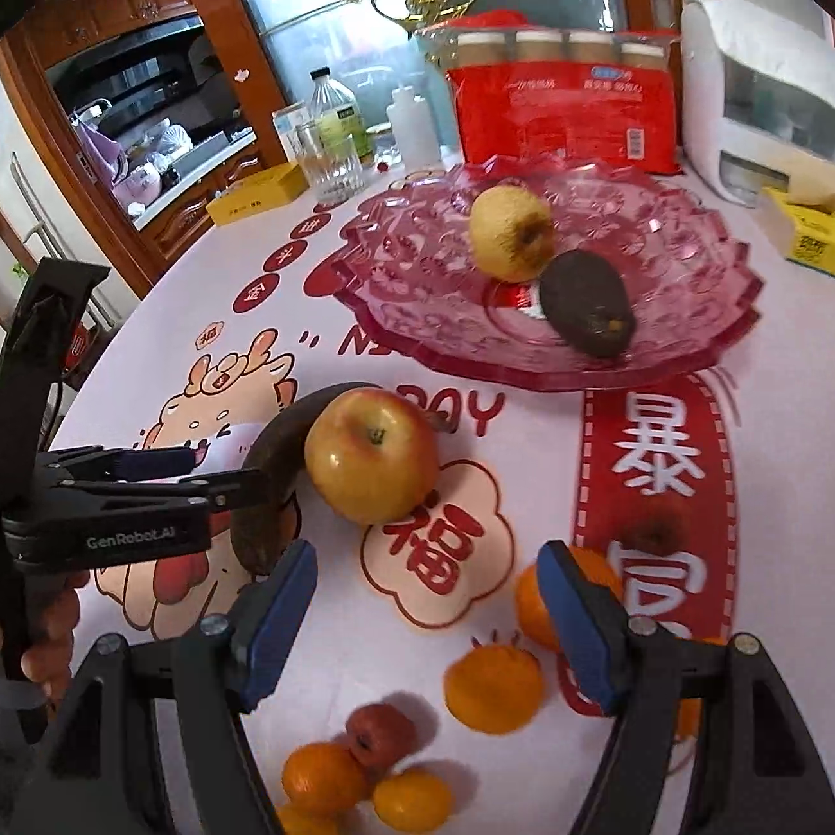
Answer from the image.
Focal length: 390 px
How must the tissue box at [277, 187] translate in the camera frame (left/right, up/down, forward/back) to arrive where the red-yellow apple at [369, 450] is? (in cm) Use signs: + is left and down and forward. Answer: (-21, 40, -31)
The red-yellow apple wider than 13 centimeters? Answer: no
